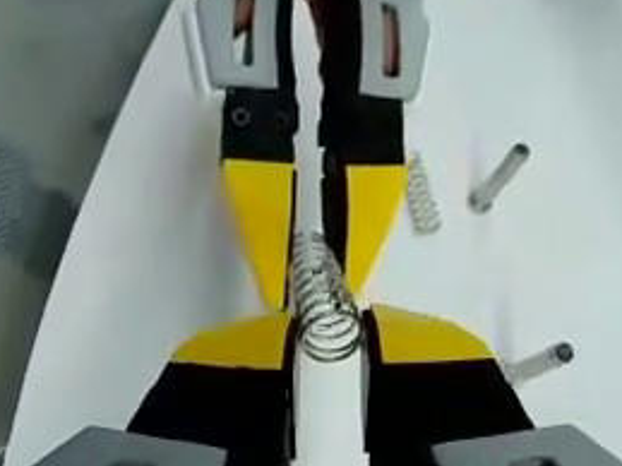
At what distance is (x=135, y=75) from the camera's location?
33.7 centimetres

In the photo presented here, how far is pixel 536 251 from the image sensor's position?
0.310 metres

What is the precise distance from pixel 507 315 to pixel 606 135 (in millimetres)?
205

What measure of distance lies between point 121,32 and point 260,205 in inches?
8.87

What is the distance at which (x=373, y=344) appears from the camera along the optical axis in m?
0.103

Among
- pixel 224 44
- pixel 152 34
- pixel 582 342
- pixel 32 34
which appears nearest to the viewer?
pixel 224 44

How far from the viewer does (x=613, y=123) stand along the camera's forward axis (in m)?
0.385

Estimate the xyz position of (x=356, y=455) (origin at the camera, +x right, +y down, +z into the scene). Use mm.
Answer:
(21, 113, 236)

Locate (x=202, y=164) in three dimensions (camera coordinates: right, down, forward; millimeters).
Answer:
(-64, -39, 294)

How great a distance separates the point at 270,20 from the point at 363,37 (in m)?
0.033

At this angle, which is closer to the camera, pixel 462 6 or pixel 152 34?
pixel 152 34

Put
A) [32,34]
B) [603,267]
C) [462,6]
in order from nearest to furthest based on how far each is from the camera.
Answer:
1. [32,34]
2. [603,267]
3. [462,6]

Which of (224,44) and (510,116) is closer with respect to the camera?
(224,44)

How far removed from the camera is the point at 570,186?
340 mm

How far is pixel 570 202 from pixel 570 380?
132 mm

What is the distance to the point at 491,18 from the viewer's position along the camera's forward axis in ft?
1.376

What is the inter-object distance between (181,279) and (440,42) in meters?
0.282

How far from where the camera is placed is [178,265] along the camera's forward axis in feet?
0.864

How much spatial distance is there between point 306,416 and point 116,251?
0.128 metres

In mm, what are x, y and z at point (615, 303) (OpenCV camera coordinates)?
(203, 61, 301)

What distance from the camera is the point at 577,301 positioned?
0.297 metres

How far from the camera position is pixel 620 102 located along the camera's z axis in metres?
0.401

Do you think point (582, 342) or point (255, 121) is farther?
point (582, 342)
